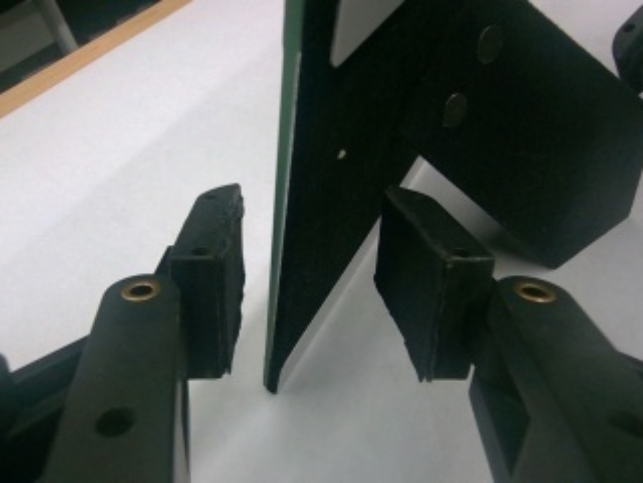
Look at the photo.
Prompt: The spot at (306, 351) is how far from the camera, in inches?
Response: ~6.5 in

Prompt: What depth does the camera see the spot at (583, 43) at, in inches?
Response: ~11.7 in

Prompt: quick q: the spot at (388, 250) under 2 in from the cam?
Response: No

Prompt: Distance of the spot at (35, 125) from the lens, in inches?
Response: ~11.7 in

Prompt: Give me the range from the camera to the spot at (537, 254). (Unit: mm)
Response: ~178 mm

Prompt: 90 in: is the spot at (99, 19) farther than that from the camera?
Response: No

